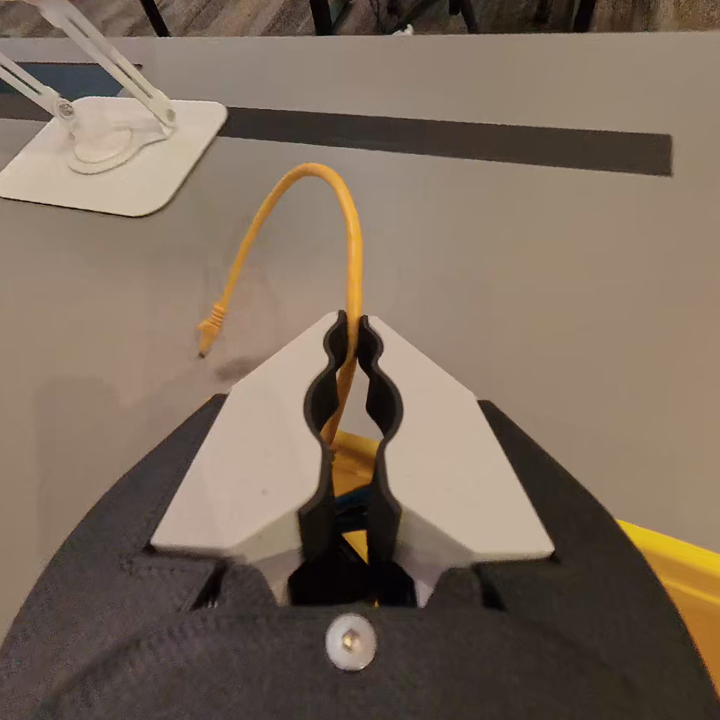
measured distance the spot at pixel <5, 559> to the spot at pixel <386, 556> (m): 0.287
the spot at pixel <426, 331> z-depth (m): 0.276
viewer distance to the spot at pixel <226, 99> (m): 0.445
